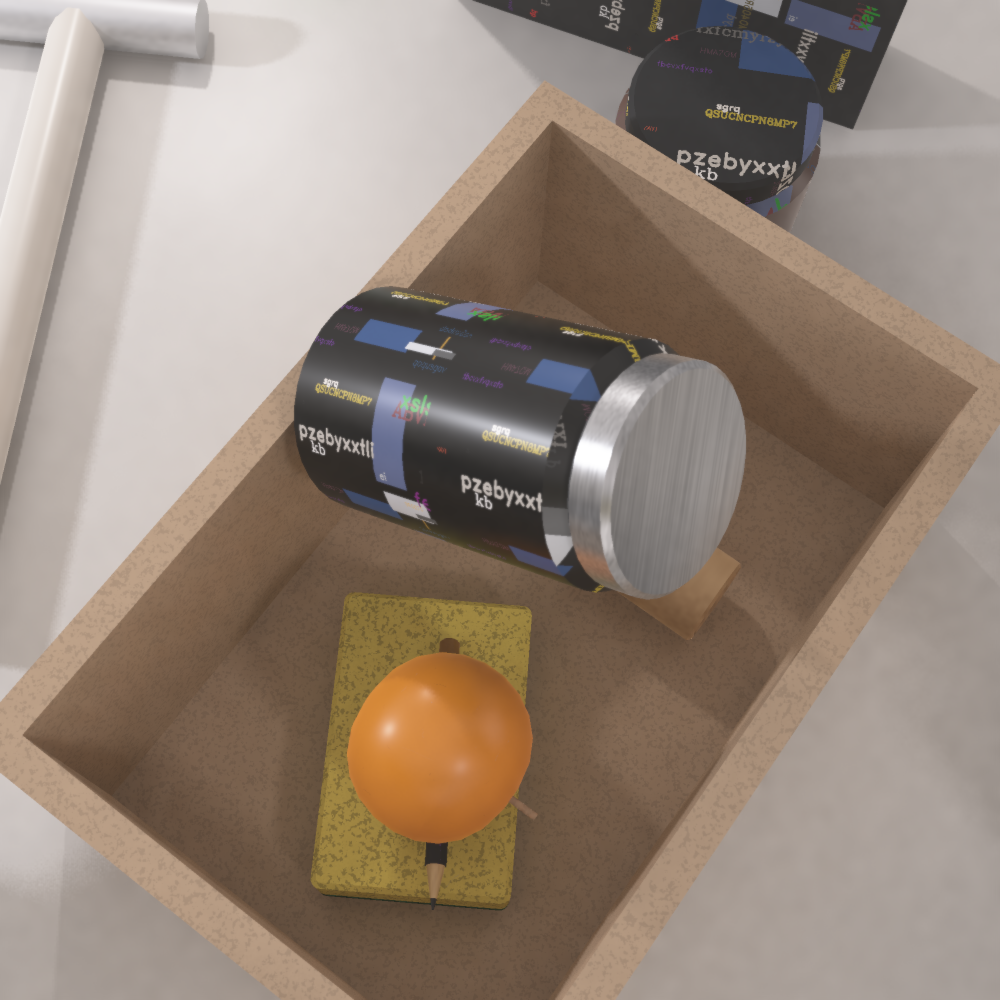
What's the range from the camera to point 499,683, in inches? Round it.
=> around 18 inches
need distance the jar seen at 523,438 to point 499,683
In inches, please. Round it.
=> around 4 inches
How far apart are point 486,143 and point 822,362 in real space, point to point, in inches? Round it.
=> around 8 inches
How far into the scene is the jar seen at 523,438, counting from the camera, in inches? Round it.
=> around 16 inches
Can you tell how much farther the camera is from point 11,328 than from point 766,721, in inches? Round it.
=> around 6 inches
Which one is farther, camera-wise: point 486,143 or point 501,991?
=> point 486,143
